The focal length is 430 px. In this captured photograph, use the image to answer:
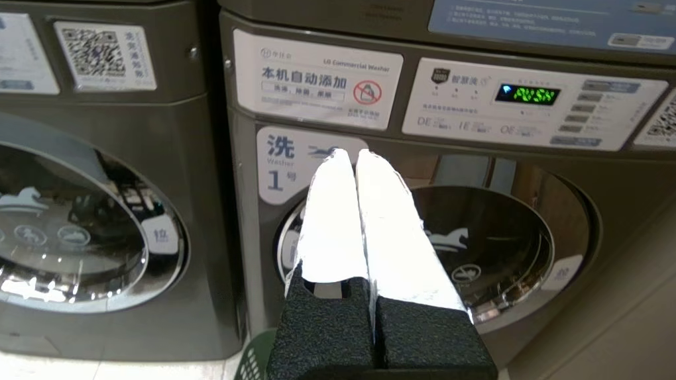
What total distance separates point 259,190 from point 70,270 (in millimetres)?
468

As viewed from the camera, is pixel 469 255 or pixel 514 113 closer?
pixel 514 113

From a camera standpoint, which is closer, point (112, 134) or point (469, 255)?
point (112, 134)

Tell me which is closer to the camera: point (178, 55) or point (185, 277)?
point (178, 55)

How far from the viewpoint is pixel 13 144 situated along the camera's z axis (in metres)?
0.592

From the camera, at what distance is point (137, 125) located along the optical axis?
0.575 m

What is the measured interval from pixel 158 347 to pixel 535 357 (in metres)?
0.936

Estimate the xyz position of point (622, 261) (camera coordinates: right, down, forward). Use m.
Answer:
(0.503, 0.126, 0.793)

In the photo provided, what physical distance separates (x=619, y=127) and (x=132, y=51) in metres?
0.590

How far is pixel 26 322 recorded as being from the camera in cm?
94.7

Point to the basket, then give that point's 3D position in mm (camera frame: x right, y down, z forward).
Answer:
(253, 375), at (-193, 420, 980)

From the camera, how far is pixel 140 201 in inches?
26.97

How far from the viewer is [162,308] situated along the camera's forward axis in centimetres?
92.8

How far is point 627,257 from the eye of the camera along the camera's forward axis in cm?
78.3

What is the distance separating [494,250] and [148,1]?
0.655m

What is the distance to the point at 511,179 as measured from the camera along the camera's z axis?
61.0 centimetres

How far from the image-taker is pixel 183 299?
909mm

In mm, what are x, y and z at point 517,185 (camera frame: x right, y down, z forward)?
(250, -7, 622)

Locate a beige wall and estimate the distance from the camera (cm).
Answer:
(655, 312), 86.8 cm
